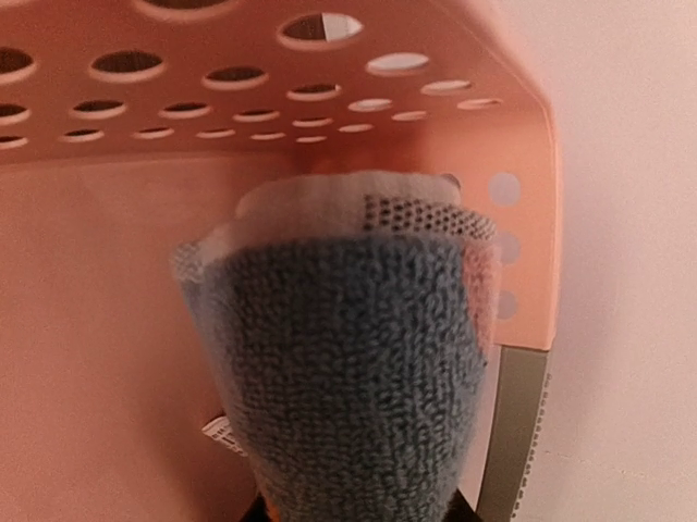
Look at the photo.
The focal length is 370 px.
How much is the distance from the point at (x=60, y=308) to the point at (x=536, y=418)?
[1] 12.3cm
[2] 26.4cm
1
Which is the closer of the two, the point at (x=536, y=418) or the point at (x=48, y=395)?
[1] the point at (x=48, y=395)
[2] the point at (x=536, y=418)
1
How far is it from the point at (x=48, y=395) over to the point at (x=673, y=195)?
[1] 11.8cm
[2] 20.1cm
2
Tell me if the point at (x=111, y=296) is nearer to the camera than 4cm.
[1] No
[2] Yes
1
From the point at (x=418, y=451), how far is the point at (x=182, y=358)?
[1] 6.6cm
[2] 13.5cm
1
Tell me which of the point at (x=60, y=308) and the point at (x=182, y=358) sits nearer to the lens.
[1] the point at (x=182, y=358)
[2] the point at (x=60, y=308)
2
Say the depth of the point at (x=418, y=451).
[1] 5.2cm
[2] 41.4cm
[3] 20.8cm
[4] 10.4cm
1
